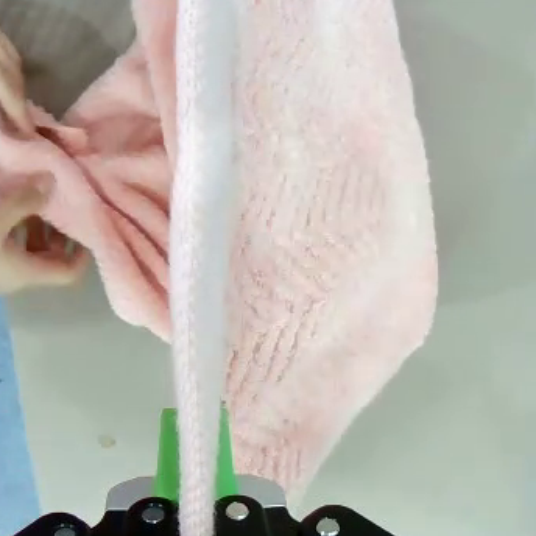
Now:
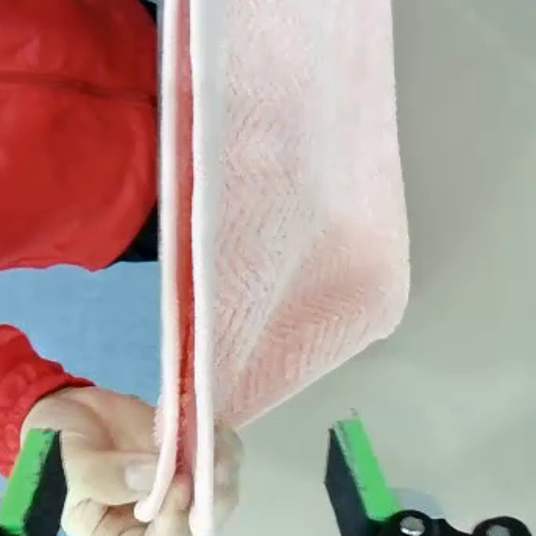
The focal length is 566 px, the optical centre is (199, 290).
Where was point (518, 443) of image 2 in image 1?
[435, 420]
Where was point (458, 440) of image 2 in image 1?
[368, 423]
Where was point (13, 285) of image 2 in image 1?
out of view
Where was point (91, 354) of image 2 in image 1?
out of view
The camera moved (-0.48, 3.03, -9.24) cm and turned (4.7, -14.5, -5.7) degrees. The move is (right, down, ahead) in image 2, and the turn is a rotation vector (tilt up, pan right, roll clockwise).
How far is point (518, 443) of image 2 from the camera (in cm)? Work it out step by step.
In image 1: (435, 420)
Lens distortion: too large to triangulate
Depth by eye ≈ 50.5 cm
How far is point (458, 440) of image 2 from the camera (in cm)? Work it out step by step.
In image 1: (368, 423)
Lens distortion: too large to triangulate
Depth by eye ≈ 53.7 cm
